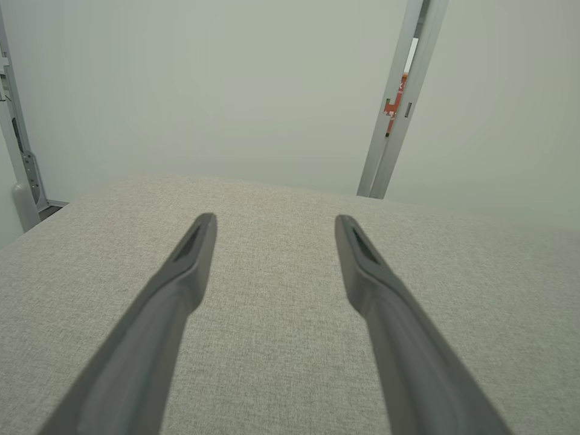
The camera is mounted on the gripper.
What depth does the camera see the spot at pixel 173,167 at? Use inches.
About 31.8 in.

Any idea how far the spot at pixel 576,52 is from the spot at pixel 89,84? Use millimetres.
About 1150 mm.

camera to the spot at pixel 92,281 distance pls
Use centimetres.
About 26.0 cm.

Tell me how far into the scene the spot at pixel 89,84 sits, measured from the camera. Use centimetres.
About 69.6 cm.

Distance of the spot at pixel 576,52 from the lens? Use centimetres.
About 65.4 cm.

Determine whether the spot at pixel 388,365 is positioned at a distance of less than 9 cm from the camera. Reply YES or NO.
YES.

